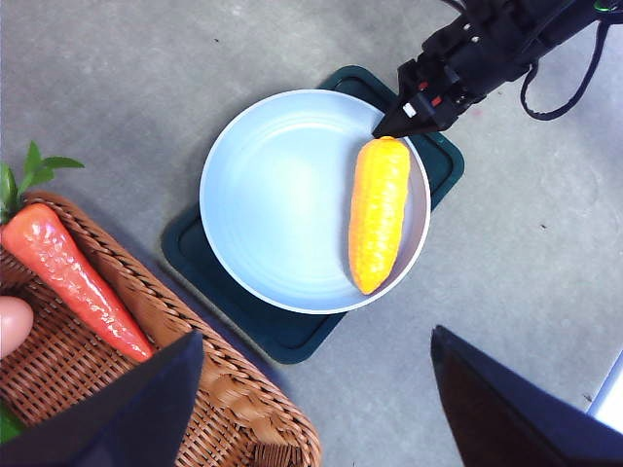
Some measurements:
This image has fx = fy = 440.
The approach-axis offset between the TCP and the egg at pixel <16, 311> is 0.174 meters.
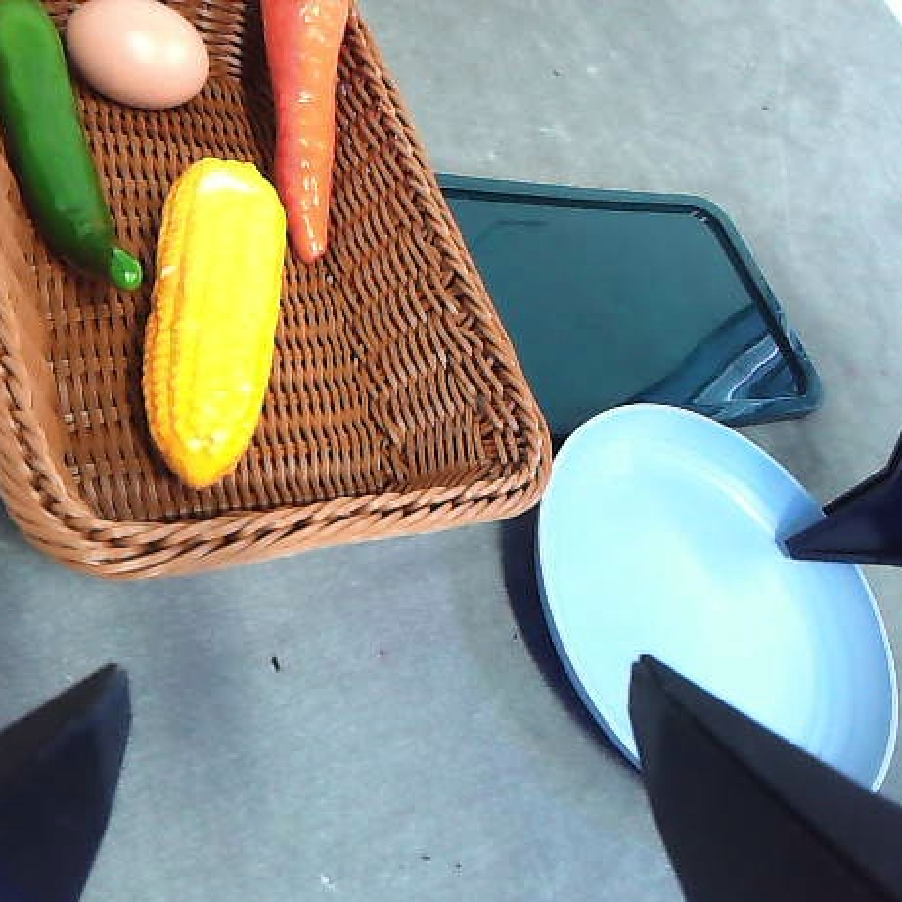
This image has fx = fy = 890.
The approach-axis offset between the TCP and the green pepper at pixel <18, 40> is 0.270 meters.
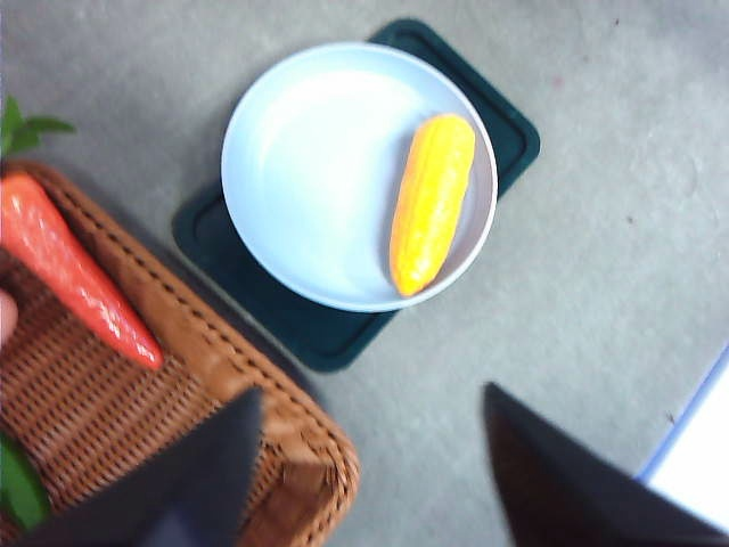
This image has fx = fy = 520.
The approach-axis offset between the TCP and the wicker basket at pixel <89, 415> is 0.176 meters.
